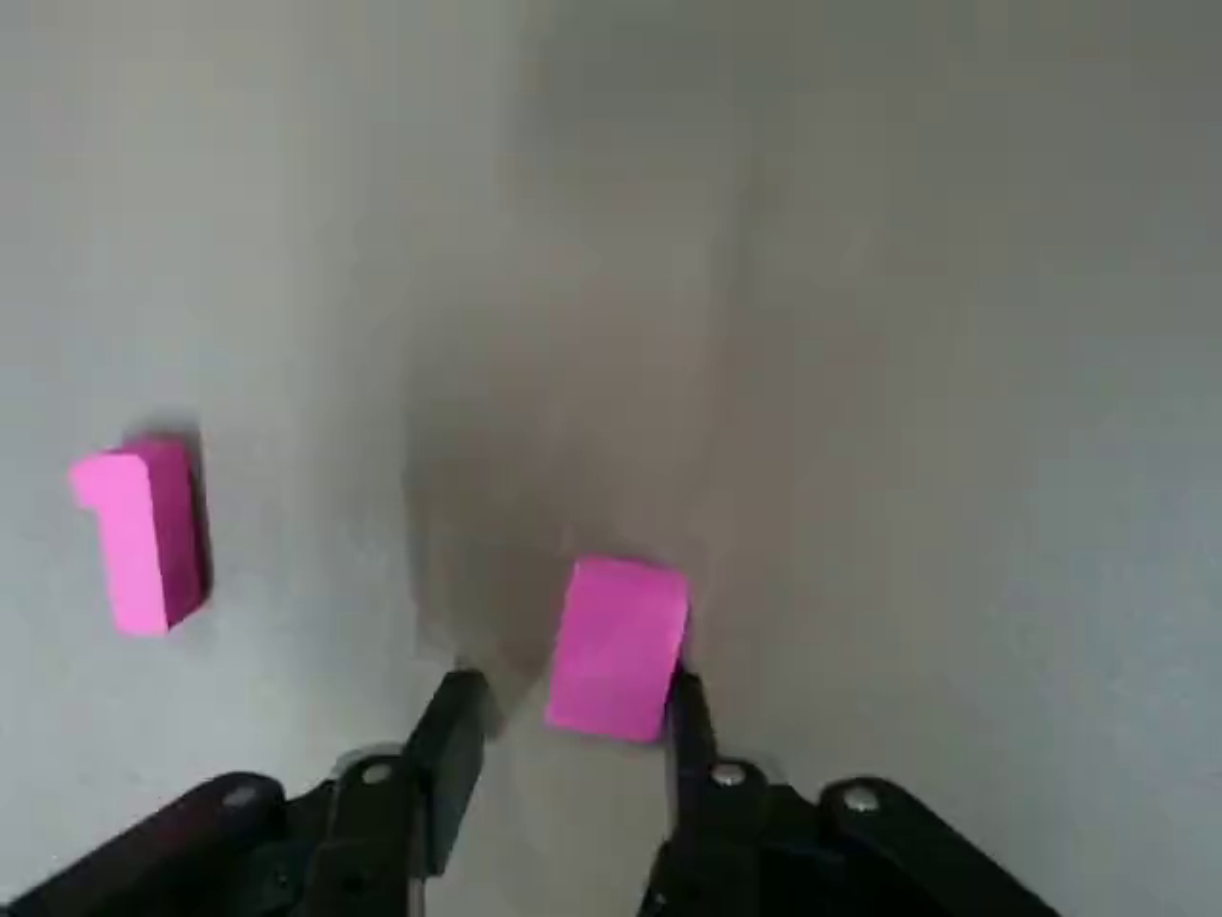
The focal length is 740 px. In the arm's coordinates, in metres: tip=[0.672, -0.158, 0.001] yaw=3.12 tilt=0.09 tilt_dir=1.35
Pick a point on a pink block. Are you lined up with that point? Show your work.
Pink block: at (615, 648)
Spot straight below the gripper: (575, 709)
Gap right in the picture ≈ 0.009 m
Gap up in the picture ≈ 0.018 m
Picture right, in the arm's axes = (cos(yaw), sin(yaw)) = (cos(3.12), sin(3.12)) = (-1.000, 0.022)
Picture up, in the arm's axes = (-sin(yaw), cos(yaw)) = (-0.022, -1.000)
Move = gap right × picture right + gap up × picture up = 0.009 × (-1.000, 0.022) + 0.018 × (-0.022, -1.000) = (-0.009, -0.018) m
Target = tip + move = (0.672, -0.158) + (-0.009, -0.018) = (0.663, -0.176) m
Distance to move = √((-0.009)² + (-0.018)²) = 0.02012 m
Lined up (within 0.02 m)? 0.02012 ≥ 0.02, so no
